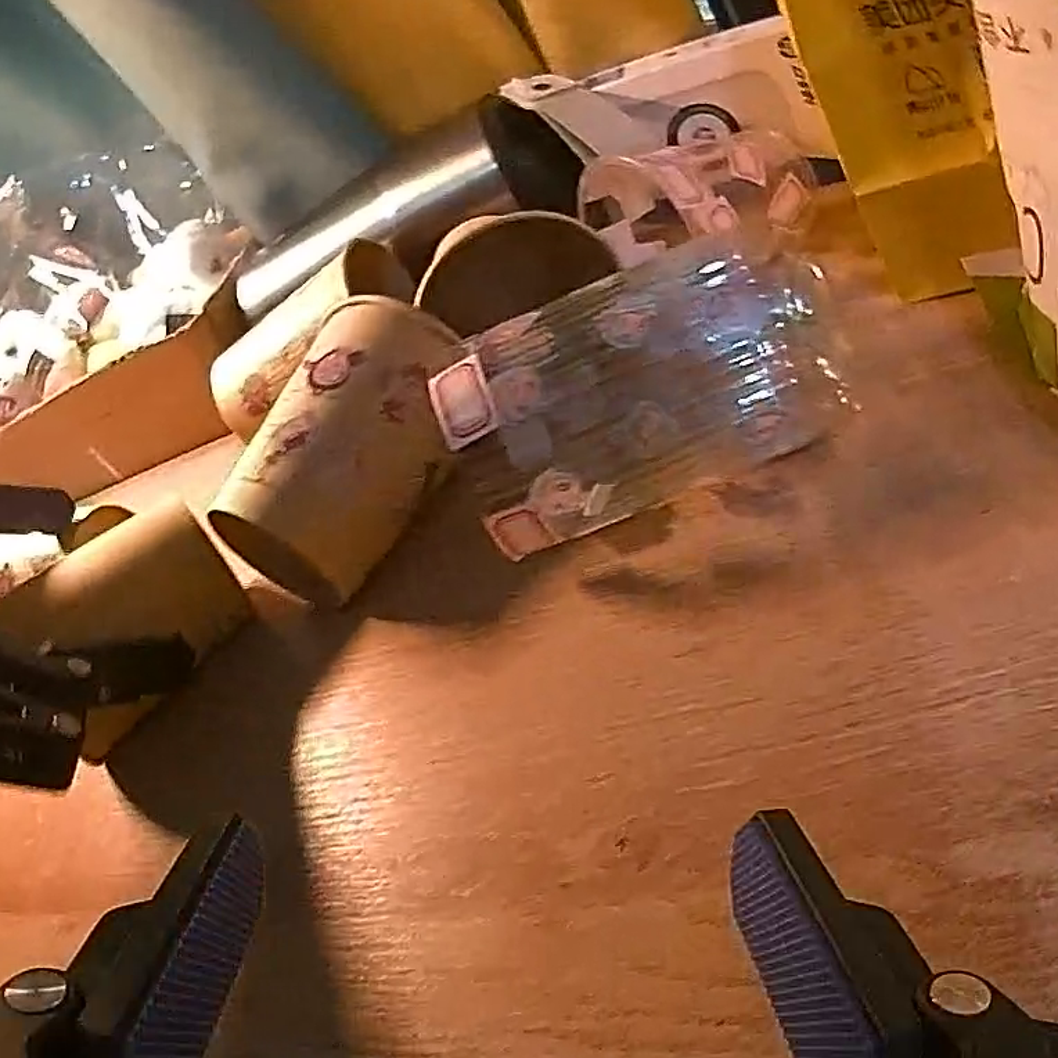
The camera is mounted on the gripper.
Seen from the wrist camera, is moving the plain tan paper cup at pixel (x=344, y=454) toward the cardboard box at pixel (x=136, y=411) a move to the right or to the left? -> Left
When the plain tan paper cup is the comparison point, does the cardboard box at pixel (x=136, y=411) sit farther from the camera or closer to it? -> Farther
